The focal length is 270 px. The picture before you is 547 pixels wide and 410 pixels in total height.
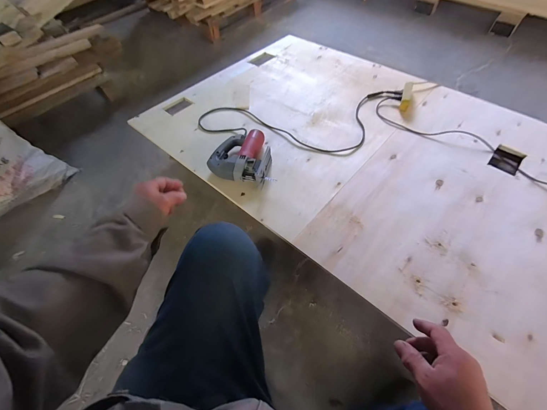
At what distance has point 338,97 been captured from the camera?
48.08 inches

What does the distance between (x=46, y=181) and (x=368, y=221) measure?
137.3 centimetres

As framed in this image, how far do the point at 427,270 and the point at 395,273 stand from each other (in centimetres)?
8.6

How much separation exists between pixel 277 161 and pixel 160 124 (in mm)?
563

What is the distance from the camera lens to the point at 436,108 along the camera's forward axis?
3.757ft

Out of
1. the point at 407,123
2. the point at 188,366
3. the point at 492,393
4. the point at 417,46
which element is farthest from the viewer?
the point at 417,46

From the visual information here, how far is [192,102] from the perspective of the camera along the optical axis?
1272 millimetres

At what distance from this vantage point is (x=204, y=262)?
45.4cm

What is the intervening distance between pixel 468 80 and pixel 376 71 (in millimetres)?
598

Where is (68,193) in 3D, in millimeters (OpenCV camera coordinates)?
(-980, -56, 1287)

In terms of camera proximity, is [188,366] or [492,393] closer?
[188,366]

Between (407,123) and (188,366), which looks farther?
(407,123)

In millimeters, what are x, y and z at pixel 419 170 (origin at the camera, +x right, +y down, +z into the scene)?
(507, -121, 928)

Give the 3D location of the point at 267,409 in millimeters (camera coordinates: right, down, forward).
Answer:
(-6, 224, 294)

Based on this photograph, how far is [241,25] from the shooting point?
2.054 metres

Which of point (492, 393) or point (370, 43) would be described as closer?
point (492, 393)

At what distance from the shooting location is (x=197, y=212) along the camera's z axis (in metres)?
1.186

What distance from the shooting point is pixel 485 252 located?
0.741 m

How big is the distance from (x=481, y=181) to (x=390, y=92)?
1.876 feet

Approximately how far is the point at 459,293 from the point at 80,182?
162.2cm

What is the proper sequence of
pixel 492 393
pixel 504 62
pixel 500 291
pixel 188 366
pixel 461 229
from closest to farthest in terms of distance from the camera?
pixel 188 366 → pixel 492 393 → pixel 500 291 → pixel 461 229 → pixel 504 62

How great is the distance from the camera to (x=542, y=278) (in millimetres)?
691

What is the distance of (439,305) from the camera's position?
0.663 meters
